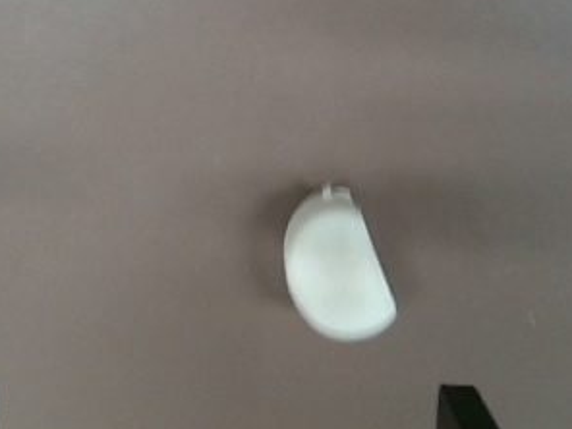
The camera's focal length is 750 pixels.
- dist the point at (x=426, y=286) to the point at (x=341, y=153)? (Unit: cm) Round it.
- Roughly 8 centimetres.
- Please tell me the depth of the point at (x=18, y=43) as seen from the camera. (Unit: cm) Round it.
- It's 33 centimetres away.
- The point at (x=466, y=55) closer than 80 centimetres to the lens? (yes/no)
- yes
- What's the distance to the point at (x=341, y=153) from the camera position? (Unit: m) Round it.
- 0.35 metres, roughly.
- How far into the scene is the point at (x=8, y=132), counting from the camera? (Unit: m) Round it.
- Estimated at 0.34 metres.
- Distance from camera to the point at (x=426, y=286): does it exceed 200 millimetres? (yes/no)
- yes
